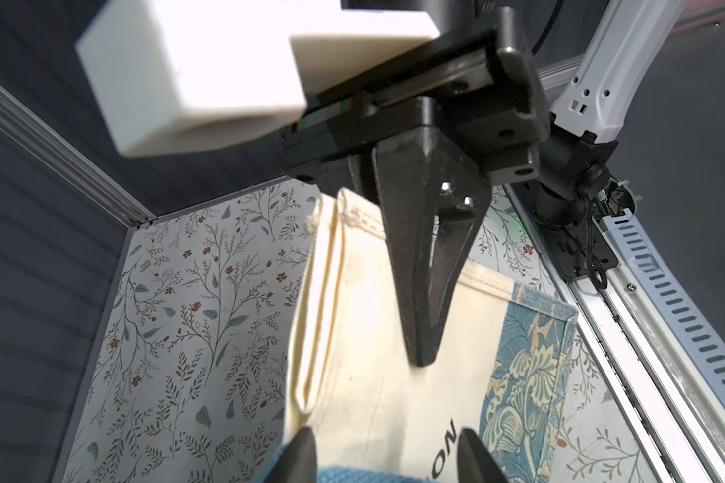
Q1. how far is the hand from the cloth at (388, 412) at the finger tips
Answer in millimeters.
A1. 14 millimeters

